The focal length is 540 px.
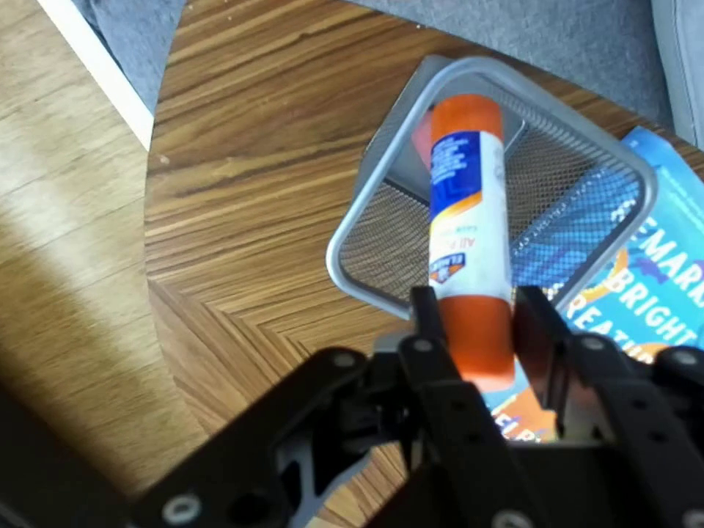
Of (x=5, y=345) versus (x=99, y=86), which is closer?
(x=99, y=86)

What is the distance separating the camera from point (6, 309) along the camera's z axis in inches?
55.45

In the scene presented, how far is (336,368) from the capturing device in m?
0.116

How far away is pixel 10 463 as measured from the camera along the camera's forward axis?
1.323 m

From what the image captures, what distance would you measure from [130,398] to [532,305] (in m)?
1.612

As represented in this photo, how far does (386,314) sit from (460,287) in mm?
177

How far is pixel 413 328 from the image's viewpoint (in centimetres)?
14.1

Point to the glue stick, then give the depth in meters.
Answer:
(469, 198), 0.183 meters

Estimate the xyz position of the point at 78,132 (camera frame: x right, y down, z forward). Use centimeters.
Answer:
(-60.2, -29.1, 122.5)

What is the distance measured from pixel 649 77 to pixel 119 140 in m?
1.066

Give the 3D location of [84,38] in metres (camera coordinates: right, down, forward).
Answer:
(-0.381, -0.323, 0.793)

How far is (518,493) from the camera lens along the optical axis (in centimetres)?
7.3

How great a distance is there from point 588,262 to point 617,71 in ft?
1.973

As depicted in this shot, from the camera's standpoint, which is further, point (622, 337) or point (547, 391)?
point (622, 337)

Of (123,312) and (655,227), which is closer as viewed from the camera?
(655,227)

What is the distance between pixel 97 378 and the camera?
4.993 feet

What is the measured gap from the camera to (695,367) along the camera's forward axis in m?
0.112

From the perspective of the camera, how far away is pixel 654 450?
8.3 centimetres
